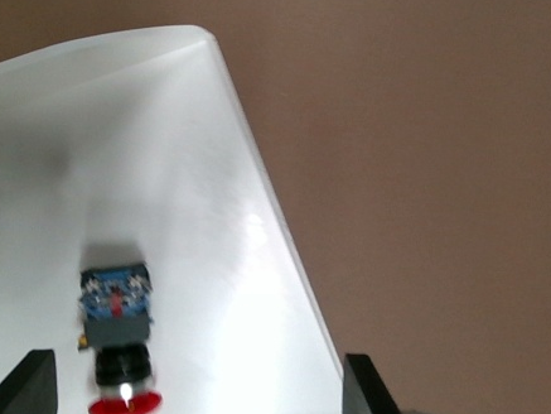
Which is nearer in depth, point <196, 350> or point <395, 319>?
That's point <196, 350>.

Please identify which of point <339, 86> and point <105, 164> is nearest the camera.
Point <105, 164> is closest.

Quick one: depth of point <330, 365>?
Its depth is about 11.7 inches.

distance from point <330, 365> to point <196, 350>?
Looks like 3.2 inches.

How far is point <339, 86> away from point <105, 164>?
Approximately 9.3 inches.

